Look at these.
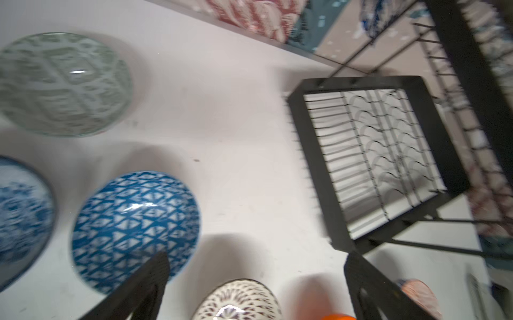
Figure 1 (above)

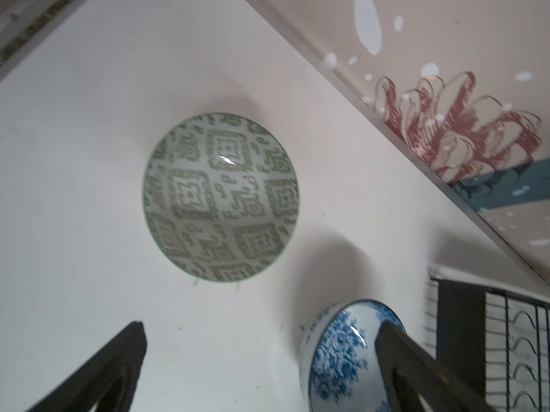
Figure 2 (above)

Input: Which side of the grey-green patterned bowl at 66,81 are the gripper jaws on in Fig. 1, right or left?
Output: right
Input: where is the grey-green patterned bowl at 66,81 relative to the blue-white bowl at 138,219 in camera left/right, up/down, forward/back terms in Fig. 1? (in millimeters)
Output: 94 millimeters to the left, 166 millimeters up, 2 millimeters forward
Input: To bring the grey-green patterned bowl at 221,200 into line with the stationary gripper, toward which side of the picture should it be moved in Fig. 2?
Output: right
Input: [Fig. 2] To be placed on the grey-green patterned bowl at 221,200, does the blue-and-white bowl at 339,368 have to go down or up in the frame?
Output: up
